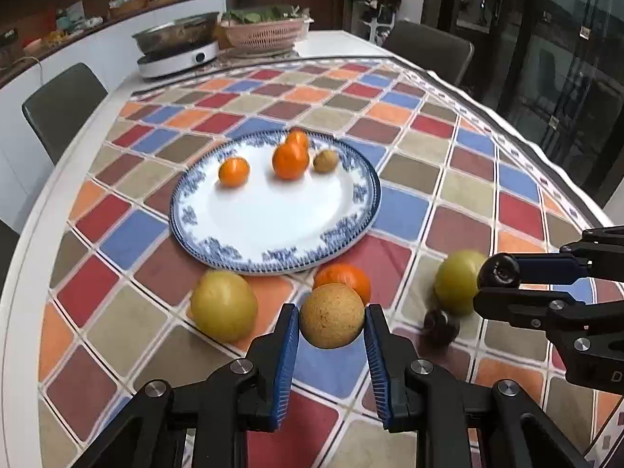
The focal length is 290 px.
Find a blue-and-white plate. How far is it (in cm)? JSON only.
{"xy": [269, 226], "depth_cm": 26.4}
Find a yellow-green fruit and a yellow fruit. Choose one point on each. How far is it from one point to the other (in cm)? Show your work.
Yellow-green fruit: pixel (222, 302), depth ≈ 17.2 cm
Yellow fruit: pixel (333, 311), depth ≈ 11.2 cm
Difference in the image plane ≈ 7.0 cm
Depth difference = 17.2 − 11.2 = 6.0 cm
Distance = √(difference in the image plane² + depth difference²) = √(7.0² + 6.0²) = 9.2 cm
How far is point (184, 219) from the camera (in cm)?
25.6
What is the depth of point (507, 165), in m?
0.37
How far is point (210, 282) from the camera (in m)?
0.18
